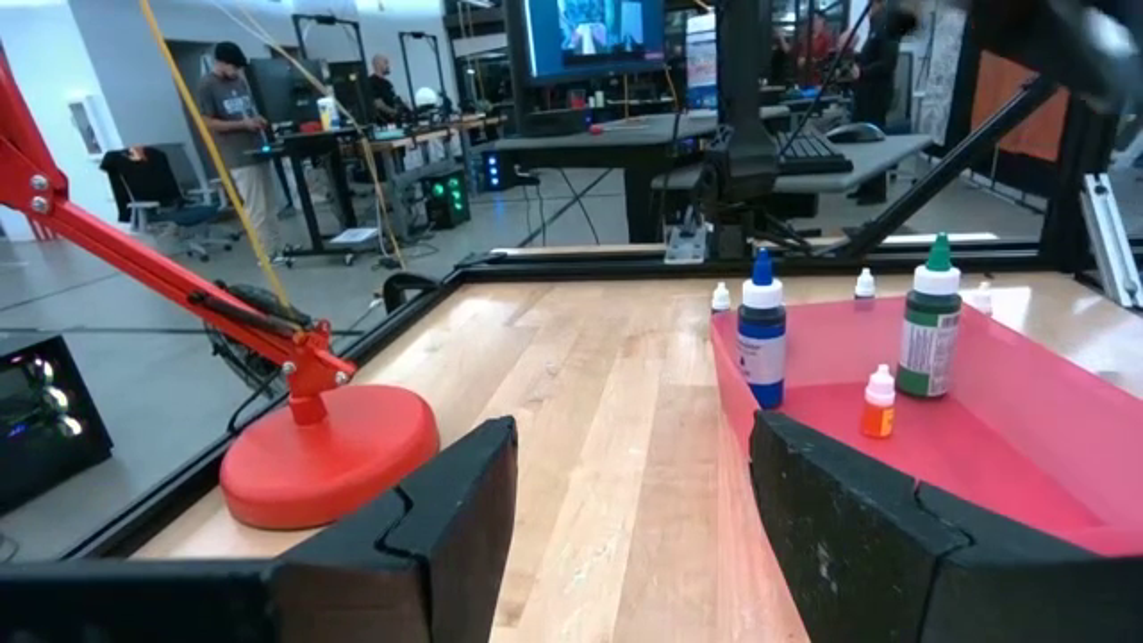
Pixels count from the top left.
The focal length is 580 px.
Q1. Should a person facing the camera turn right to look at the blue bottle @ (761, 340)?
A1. no

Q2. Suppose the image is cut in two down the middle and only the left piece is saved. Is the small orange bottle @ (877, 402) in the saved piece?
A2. no

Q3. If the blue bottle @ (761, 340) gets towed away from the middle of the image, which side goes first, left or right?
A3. right

